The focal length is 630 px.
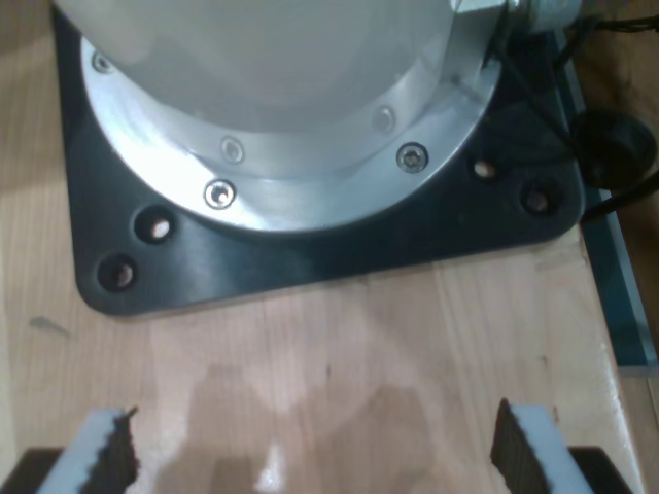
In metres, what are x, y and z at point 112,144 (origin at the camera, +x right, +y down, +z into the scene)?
(-0.061, -0.030, 0.178)

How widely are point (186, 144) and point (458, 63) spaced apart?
0.08 meters

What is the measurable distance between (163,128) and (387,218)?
0.07 m

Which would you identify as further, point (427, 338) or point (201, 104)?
point (427, 338)

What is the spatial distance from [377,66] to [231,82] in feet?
0.10

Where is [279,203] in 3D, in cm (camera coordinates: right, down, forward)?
(-1.4, -1.3, 17.0)

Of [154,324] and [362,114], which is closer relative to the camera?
[362,114]

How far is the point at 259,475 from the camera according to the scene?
0.567 ft

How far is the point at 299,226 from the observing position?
16.9cm

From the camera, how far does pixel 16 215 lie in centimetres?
19.3

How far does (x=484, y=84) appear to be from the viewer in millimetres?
172

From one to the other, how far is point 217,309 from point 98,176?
5.3 centimetres

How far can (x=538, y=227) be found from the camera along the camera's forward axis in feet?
0.58

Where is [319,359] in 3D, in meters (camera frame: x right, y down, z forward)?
(-0.003, 0.031, 0.177)

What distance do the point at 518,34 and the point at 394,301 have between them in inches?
3.04

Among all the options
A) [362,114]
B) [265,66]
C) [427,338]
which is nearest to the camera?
[265,66]

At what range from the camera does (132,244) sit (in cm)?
18.3

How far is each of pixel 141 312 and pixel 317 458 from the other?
0.06 metres

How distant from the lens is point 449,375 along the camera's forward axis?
17.4 cm

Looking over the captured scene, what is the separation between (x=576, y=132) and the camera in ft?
0.59

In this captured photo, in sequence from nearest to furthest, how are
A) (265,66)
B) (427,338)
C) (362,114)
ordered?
(265,66) < (362,114) < (427,338)

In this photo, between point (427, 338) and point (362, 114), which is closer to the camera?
point (362, 114)

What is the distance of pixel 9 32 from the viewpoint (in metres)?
0.20
